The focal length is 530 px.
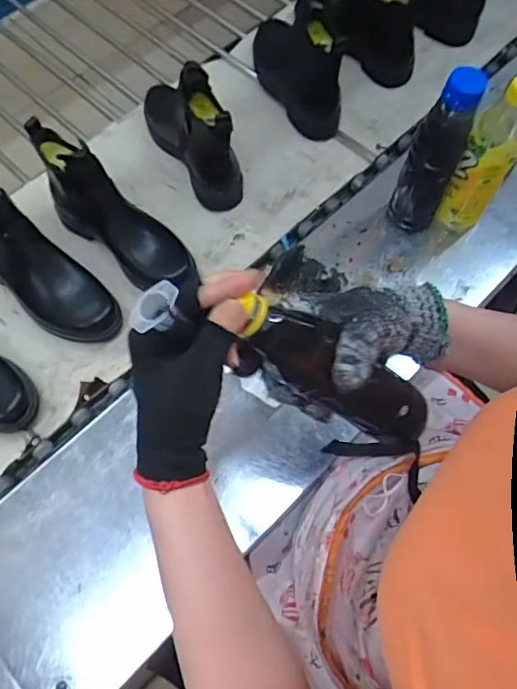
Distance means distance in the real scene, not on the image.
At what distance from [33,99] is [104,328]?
0.465 m

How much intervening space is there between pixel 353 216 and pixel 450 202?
12.7cm

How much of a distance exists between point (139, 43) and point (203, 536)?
2.873 ft

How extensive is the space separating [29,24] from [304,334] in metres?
0.890

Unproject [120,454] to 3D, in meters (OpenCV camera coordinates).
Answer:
(-0.158, 0.125, 0.607)

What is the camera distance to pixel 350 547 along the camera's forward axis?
47.0 cm

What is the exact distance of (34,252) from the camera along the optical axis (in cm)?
63.1

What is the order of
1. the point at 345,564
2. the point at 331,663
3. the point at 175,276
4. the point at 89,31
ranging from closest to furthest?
1. the point at 331,663
2. the point at 345,564
3. the point at 175,276
4. the point at 89,31

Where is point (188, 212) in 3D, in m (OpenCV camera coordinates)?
(-0.101, -0.192, 0.769)

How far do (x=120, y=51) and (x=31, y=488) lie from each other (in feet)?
2.406

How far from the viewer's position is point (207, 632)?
12.44 inches

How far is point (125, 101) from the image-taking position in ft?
2.827

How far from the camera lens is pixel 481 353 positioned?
439mm

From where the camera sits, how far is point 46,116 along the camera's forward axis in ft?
2.805

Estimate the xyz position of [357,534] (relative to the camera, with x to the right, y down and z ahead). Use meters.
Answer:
(0.087, 0.168, 0.471)

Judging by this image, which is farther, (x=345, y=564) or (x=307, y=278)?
(x=307, y=278)

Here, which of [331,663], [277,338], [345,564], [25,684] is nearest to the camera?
[277,338]

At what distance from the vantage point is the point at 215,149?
67.4cm

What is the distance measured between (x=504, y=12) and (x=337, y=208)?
0.521 meters

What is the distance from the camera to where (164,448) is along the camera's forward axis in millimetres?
331

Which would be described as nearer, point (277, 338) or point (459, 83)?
point (277, 338)

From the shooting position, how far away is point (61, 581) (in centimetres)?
55.7
